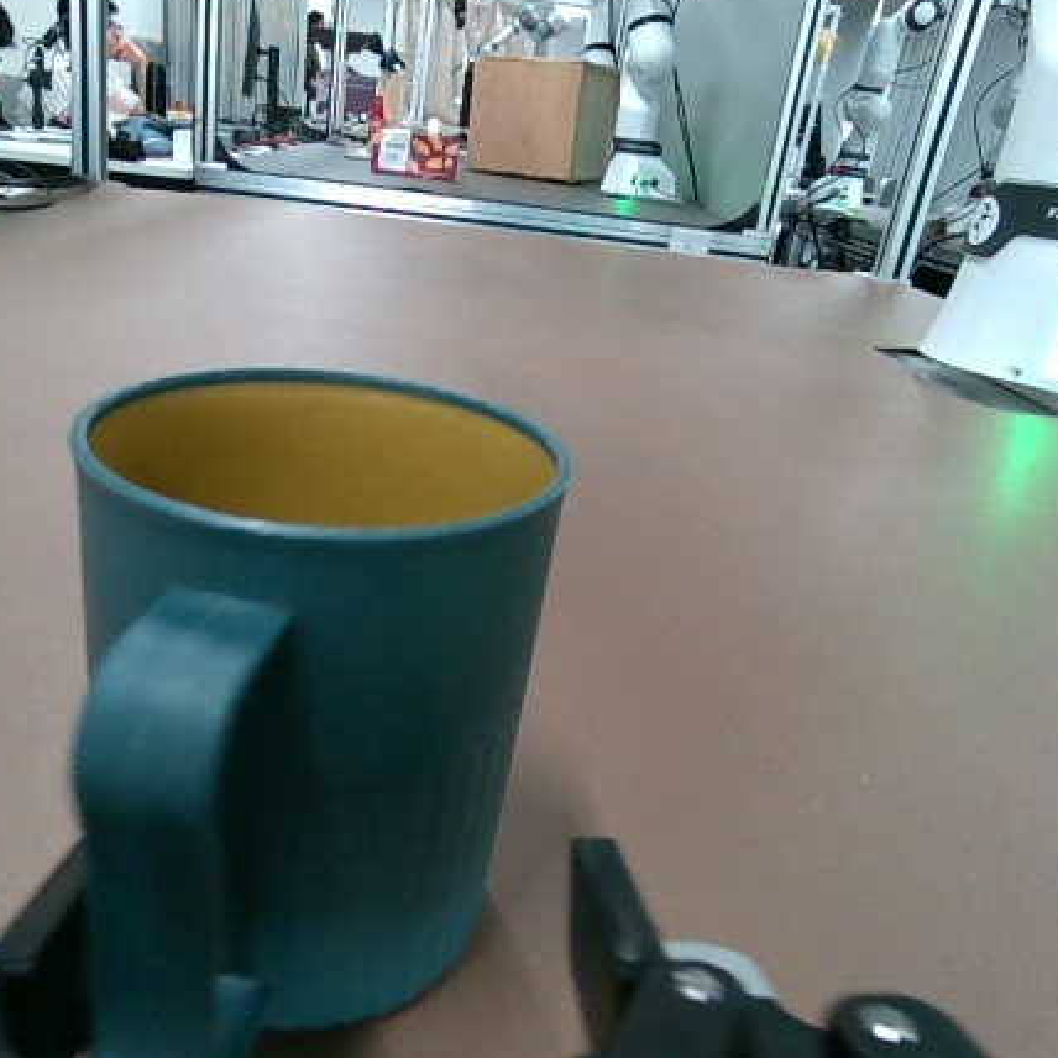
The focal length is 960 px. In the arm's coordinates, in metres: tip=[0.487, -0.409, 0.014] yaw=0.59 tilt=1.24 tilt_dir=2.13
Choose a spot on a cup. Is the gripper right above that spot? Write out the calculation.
Cup: pixel (357, 648)
Spot straight below the gripper: (342, 967)
Gap right in the image ≈ -0.002 m
Gap up in the image ≈ -0.017 m (measured parallel to the ground, though from here the point appears above the landing spot)
Image right, in the arm's axes = (cos(yaw), sin(yaw)) = (cos(0.59), sin(0.59)) = (0.831, 0.556)
Image up, in the arm's axes = (-sin(yaw), cos(yaw)) = (-0.556, 0.831)
Move = gap right × image right + gap up × image up = -0.002 × (0.831, 0.556) + (-0.017) × (-0.556, 0.831) = (0.008, -0.015) m
Target = tip + move = (0.487, -0.409) + (0.008, -0.015) = (0.495, -0.424) m
Length of the move = √(0.008² + (-0.015)²) = 0.017 m
Lined up (within 0.02 m)? 0.017 < 0.02, so yes
